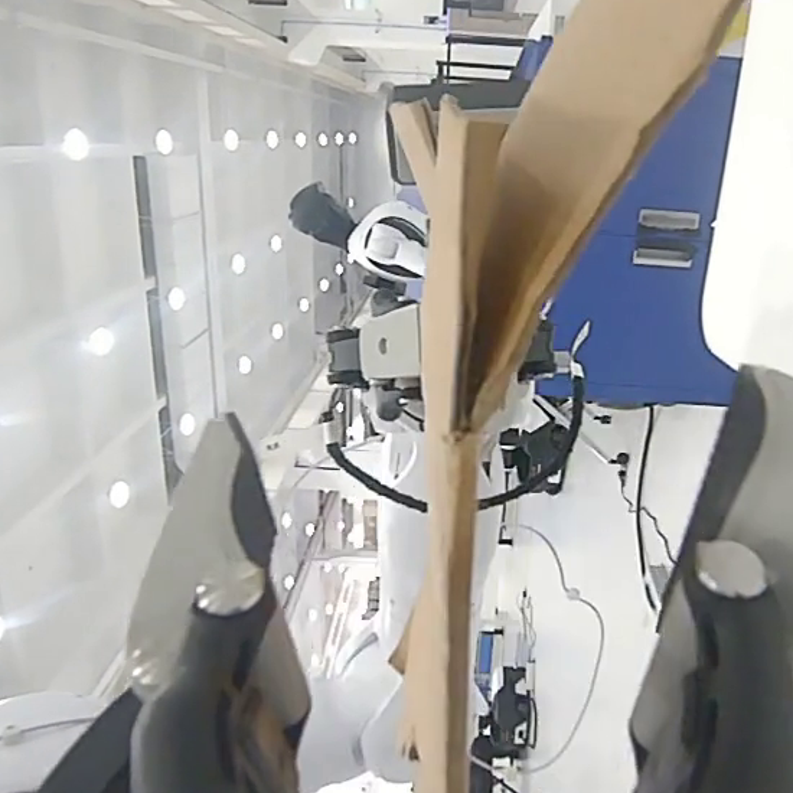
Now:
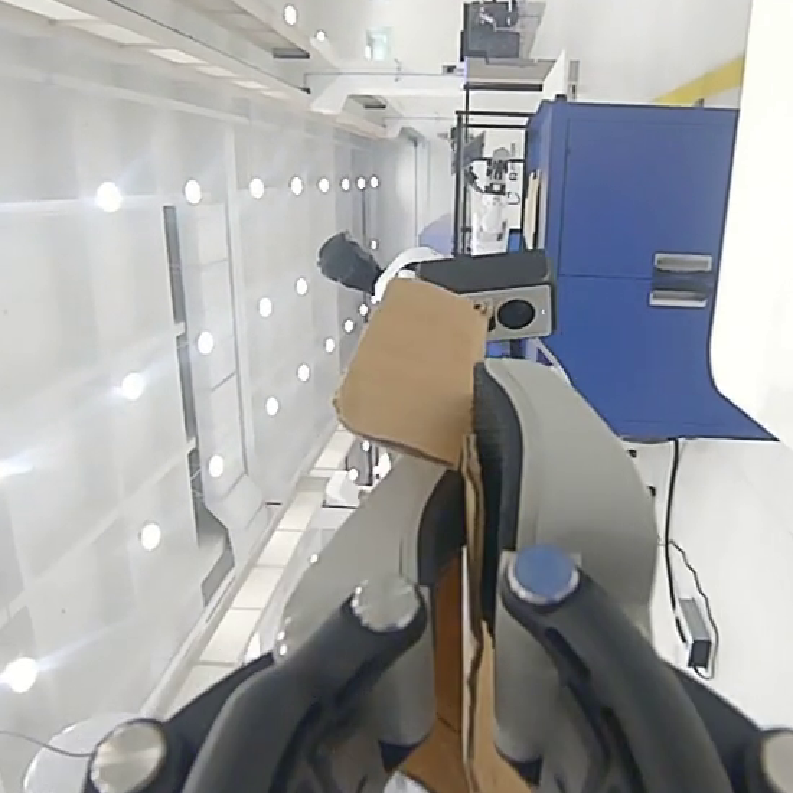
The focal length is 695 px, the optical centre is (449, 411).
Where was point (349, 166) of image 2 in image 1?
[327, 121]
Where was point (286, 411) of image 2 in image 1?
[259, 370]
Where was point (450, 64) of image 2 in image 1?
[433, 15]
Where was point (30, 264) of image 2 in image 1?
out of view
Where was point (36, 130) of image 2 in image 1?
[0, 72]
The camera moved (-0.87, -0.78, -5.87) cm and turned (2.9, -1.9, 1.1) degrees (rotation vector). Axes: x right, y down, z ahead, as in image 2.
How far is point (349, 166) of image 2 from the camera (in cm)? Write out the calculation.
In image 1: (327, 121)
Lens distortion: small
Corrected for the turn = (327, 121) rotated by (-2.9, 1.9, -1.1) degrees = (348, 165)
Shift in x = 348 - 349 = -1 px, too small to triangulate
Estimated depth ≈ 834.4 cm
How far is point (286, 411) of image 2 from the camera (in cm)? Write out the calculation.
In image 1: (259, 370)
Lens distortion: small
Corrected for the turn = (259, 370) rotated by (-2.9, 1.9, -1.1) degrees = (283, 409)
Shift in x = 283 - 286 = -3 px, too small to triangulate
Estimated depth ≈ 804.9 cm
